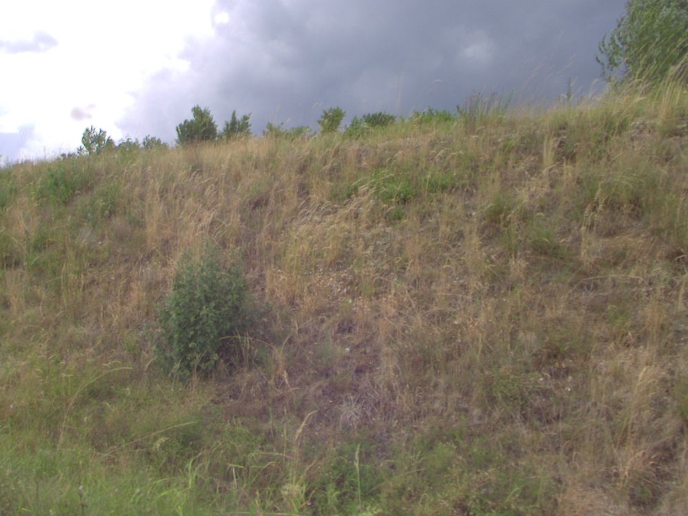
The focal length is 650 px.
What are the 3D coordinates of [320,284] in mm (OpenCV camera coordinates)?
(-272, 274, 7139)

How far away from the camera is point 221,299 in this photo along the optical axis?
734 cm

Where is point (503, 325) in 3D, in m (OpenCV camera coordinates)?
(1.39, 0.57, 6.10)

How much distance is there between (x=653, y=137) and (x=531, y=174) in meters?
1.31

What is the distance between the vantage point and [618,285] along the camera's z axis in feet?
20.6

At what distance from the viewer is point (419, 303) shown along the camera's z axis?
669 centimetres

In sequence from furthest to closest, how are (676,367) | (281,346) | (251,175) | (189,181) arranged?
1. (189,181)
2. (251,175)
3. (281,346)
4. (676,367)

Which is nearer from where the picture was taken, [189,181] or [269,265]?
[269,265]

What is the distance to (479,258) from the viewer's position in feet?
22.8

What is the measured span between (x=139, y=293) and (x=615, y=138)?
5915 mm

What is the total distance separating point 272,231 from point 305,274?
123cm

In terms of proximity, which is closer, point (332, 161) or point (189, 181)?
point (332, 161)

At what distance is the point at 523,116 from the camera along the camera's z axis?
10568mm

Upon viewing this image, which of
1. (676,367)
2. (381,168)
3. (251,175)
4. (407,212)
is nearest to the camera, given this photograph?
(676,367)

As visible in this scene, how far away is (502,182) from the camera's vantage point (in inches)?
315

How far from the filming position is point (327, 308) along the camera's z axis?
6.90 m

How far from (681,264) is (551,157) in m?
2.22

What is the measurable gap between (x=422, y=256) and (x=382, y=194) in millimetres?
1372

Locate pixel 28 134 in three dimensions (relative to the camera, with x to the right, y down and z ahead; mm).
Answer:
(-6278, -2362, 12147)

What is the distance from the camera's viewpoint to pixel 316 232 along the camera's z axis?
809 centimetres

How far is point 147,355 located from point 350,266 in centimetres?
246

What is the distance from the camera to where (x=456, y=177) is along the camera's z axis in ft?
27.1

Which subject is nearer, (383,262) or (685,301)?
(685,301)
